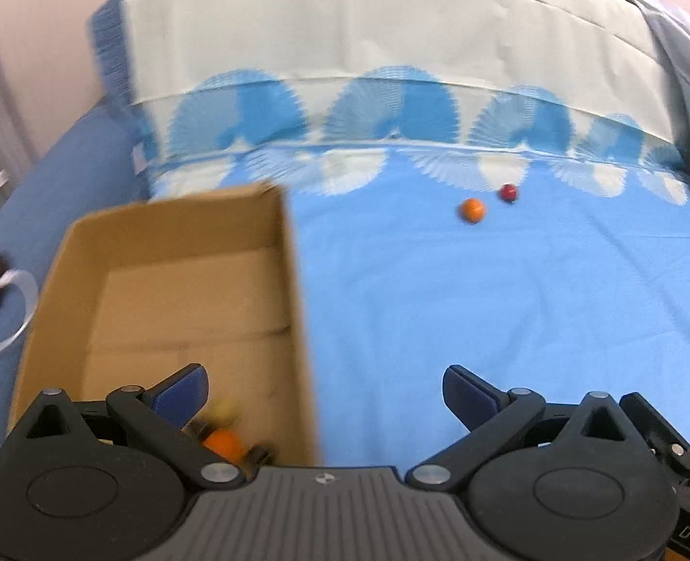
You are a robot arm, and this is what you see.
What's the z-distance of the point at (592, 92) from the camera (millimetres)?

598 mm

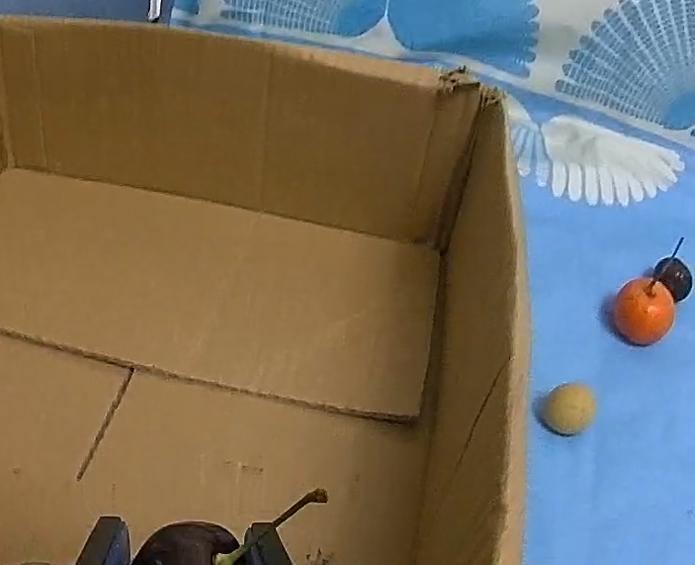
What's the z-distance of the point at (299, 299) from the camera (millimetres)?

363 mm

